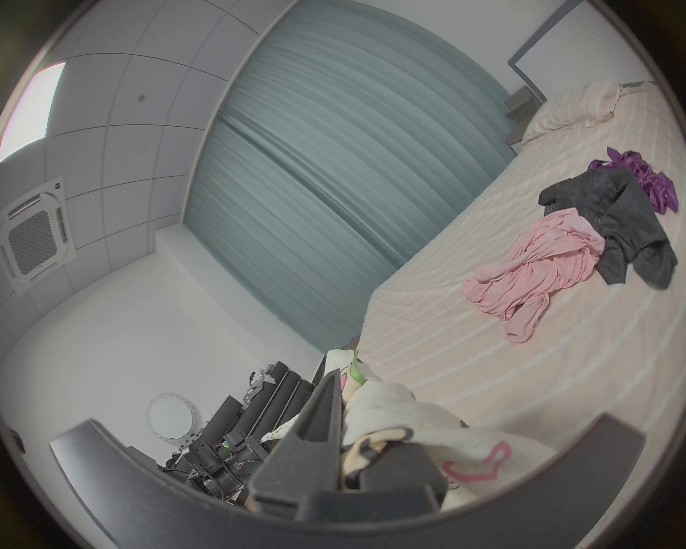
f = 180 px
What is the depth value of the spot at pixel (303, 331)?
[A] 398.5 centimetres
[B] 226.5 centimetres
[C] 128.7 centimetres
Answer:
B
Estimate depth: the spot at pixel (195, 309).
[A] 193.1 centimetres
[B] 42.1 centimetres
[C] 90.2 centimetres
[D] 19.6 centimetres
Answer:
A
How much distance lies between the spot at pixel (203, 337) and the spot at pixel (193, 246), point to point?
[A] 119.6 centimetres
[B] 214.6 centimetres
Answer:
A
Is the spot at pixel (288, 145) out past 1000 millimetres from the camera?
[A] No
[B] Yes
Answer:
B
